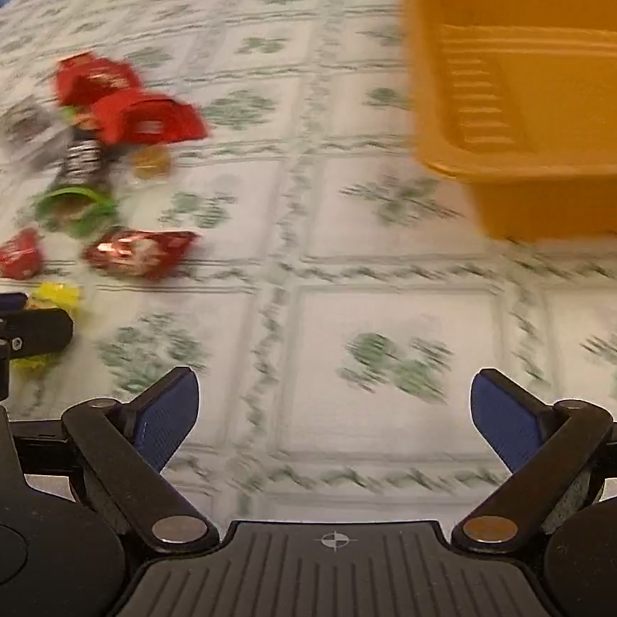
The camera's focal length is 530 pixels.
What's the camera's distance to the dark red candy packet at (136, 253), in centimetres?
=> About 22.2 centimeters
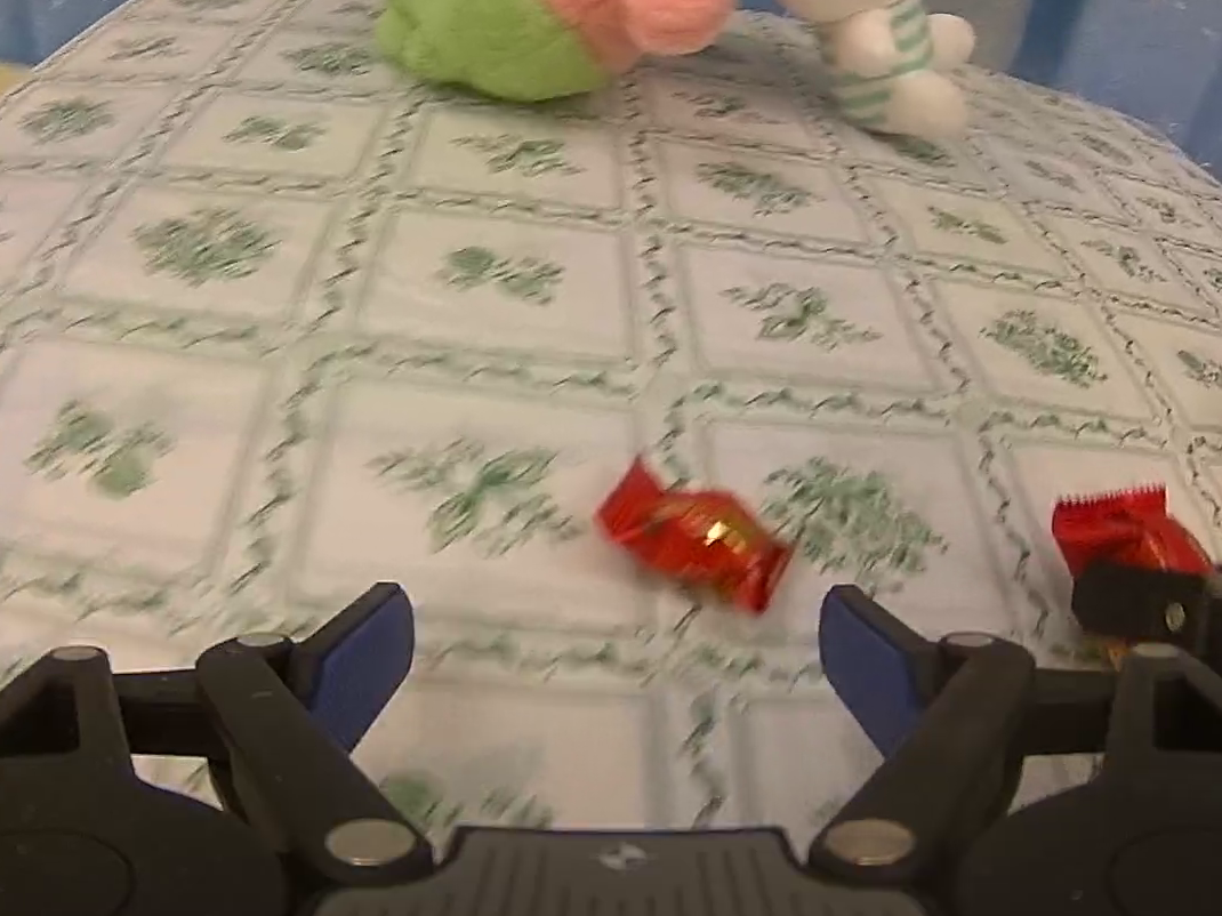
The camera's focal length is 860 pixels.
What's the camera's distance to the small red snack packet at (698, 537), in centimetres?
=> About 18.6 centimeters
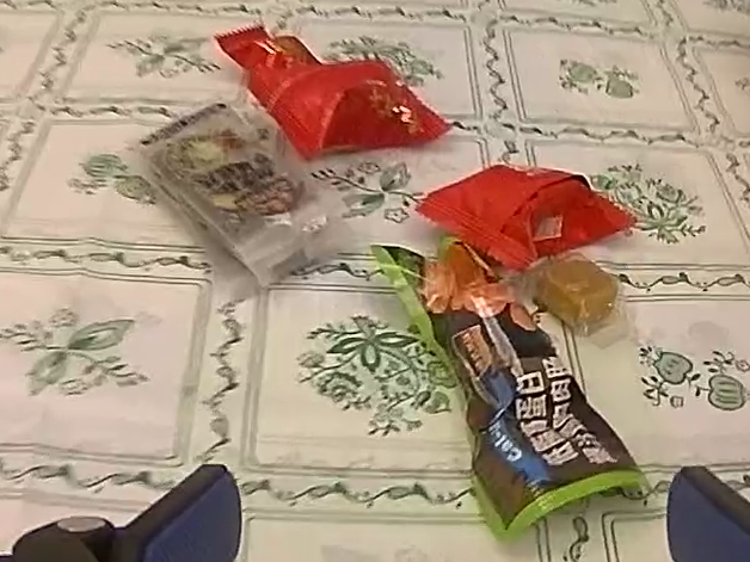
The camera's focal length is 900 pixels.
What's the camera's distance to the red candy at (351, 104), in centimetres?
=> About 32.6 centimeters
